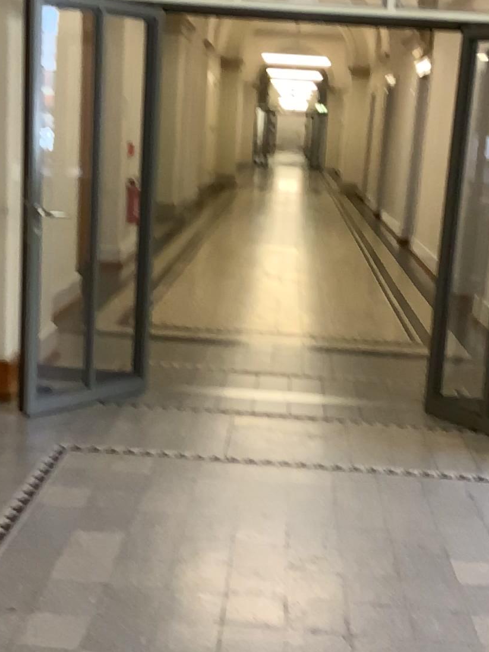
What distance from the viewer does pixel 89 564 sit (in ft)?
10.9

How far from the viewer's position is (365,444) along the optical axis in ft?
15.5

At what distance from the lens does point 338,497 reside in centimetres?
405

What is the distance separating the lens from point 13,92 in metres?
4.81

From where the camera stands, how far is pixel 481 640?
2.99m

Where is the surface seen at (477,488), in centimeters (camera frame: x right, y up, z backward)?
(103, -72, -423)

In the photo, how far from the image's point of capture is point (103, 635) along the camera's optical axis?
289 cm

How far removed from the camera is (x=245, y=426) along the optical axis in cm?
489

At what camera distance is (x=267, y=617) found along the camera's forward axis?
10.00ft

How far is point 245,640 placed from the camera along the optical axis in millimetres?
2912

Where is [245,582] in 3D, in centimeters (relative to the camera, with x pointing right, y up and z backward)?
(0, -87, -327)

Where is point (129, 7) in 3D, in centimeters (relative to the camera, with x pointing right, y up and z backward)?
(-59, 164, -484)
